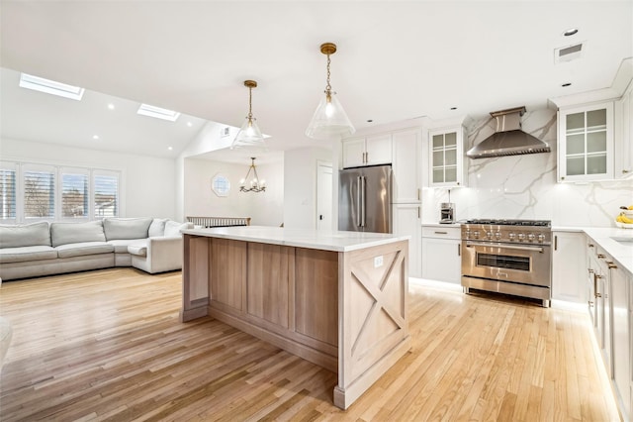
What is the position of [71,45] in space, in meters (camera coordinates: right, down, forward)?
(-1.99, -1.35, 2.39)

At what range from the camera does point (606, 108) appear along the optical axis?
3.18 m

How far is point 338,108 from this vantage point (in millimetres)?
2340

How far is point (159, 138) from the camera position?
25.0 ft

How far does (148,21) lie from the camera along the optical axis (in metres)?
2.08

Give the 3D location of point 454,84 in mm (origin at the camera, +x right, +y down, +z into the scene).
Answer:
(1445, -1321, 3084)

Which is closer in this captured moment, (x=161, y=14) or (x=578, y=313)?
(x=161, y=14)

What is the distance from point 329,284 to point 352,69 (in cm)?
199

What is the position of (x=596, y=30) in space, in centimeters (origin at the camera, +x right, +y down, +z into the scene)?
(203, -130, 213)

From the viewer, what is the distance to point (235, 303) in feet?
9.24

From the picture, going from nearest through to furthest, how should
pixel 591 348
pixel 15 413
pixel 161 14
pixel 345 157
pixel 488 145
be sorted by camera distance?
pixel 15 413 → pixel 161 14 → pixel 591 348 → pixel 488 145 → pixel 345 157

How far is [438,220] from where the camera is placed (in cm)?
460

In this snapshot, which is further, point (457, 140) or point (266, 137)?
point (266, 137)

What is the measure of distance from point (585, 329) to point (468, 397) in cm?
190

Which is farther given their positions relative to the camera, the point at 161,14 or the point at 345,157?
the point at 345,157

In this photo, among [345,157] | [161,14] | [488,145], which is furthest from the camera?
[345,157]

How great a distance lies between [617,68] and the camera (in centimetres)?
269

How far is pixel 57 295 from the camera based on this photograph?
3.79 metres

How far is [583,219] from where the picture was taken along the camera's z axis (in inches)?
141

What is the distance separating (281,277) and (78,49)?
2533 mm

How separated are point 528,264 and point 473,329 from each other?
1.32 meters

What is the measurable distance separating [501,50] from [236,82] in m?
2.44

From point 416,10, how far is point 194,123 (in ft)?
22.4
